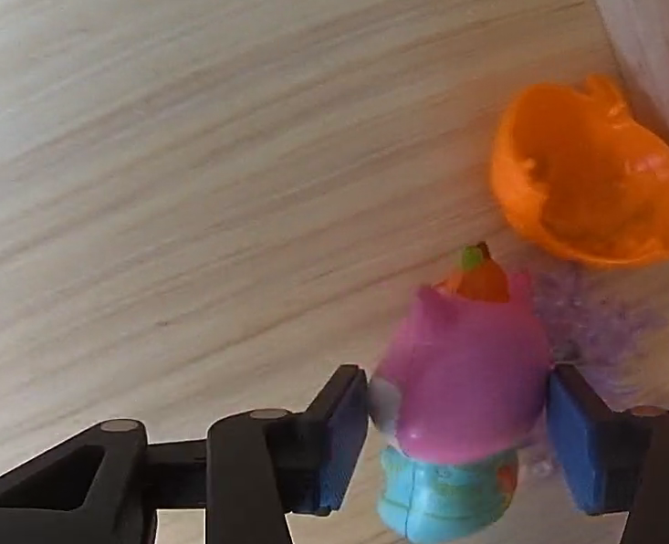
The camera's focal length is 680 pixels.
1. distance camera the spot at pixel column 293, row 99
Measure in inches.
6.7 in
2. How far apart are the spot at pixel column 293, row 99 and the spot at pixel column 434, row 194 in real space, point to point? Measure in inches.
1.7 in
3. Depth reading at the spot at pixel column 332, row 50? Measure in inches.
6.7 in
